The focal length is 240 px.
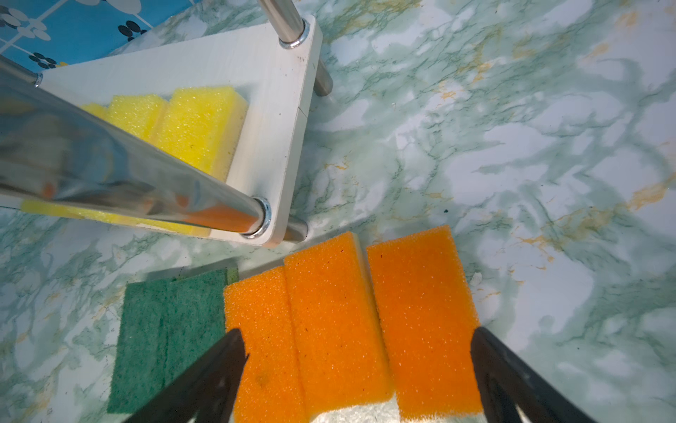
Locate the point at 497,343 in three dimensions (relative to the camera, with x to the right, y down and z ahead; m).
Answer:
(0.049, 0.046, 0.083)

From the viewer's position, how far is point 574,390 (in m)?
0.153

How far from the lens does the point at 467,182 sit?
20.3cm

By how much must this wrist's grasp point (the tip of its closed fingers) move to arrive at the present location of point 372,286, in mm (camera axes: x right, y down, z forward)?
(14, 12, 98)

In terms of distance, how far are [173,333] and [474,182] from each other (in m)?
0.312

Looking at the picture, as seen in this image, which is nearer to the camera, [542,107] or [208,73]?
[542,107]

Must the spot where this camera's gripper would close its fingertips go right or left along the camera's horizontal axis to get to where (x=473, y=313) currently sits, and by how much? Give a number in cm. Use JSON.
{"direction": "right", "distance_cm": 8.0}

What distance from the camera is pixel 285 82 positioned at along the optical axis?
205 mm

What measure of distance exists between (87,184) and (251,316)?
0.516 feet

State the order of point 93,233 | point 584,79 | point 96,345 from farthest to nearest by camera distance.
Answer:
point 93,233 > point 96,345 > point 584,79

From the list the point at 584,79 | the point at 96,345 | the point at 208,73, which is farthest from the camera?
the point at 96,345

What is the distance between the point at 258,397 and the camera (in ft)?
0.627

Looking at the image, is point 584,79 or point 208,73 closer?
point 584,79

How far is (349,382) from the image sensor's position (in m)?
0.171

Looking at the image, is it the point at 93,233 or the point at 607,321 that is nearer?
the point at 607,321

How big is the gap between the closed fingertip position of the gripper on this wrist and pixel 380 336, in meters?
0.092

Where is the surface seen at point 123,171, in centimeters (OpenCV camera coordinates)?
(-9.6, -1.3, 9.7)

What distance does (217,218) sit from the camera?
142 mm

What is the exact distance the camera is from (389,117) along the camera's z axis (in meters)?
0.240

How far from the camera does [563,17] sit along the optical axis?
0.698 feet

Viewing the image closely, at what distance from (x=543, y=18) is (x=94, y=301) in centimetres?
58.7

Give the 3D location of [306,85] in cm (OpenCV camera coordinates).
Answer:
(-4.3, -9.6, 20.1)

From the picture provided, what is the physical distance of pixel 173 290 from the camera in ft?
0.794

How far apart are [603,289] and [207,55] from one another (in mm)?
393

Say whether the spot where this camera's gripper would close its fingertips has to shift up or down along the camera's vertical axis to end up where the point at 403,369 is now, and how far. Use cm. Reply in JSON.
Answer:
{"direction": "down", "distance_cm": 5.7}

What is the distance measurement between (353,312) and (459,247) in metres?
0.098

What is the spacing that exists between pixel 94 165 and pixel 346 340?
16.9 centimetres
